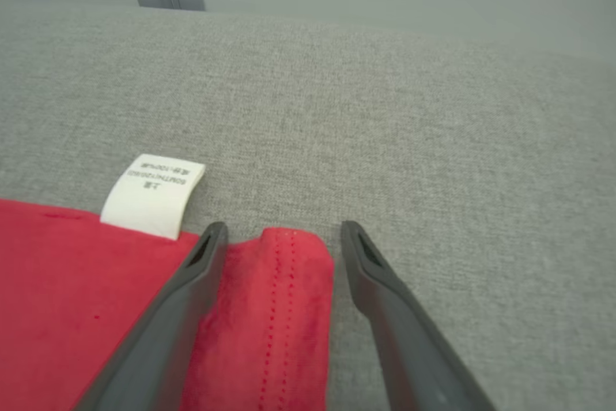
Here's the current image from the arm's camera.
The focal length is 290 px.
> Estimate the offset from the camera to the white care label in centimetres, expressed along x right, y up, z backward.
-4.0, 0.3, -9.7
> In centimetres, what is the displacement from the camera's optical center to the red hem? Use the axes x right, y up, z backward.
0.2, -2.8, -8.6
